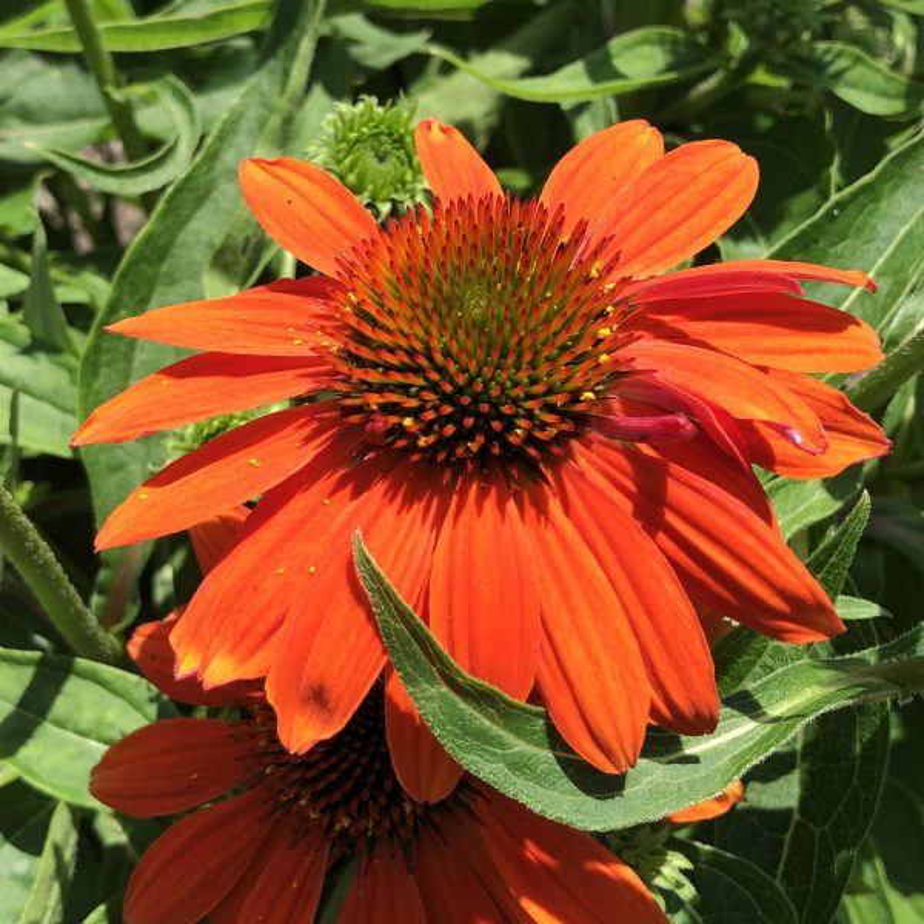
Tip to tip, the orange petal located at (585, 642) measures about 3 cm.
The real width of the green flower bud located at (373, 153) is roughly 2 cm.
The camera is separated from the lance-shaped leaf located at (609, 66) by 28 cm.
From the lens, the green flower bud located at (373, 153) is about 27 cm away.
